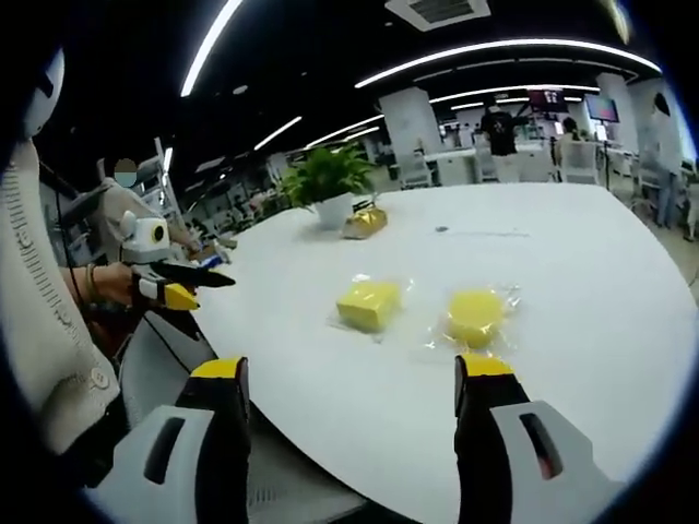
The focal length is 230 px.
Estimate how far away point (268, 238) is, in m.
1.219
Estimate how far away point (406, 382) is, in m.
0.243
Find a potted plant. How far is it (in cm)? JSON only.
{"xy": [321, 182], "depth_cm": 79.8}
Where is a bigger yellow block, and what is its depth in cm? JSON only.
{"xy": [369, 305], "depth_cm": 34.5}
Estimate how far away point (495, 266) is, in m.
0.382
